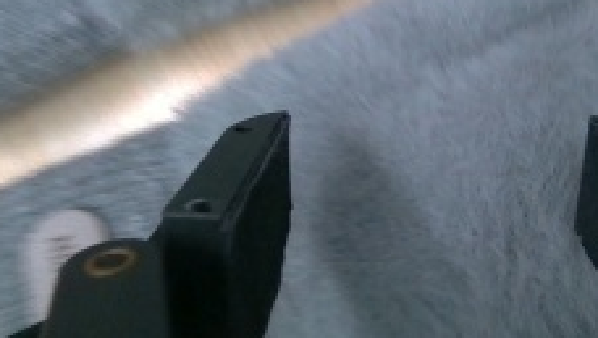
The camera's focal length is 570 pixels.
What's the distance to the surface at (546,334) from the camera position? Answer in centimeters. 9.8 centimeters
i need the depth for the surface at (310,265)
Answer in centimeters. 10.6 centimeters
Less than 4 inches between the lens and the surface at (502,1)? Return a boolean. False
